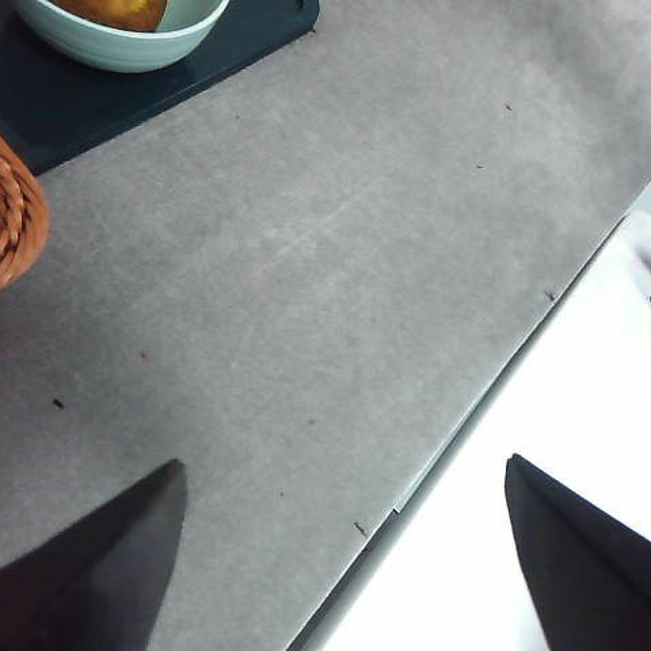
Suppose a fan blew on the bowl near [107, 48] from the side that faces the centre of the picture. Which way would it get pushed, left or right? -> left
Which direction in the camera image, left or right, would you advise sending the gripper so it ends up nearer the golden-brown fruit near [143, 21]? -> left
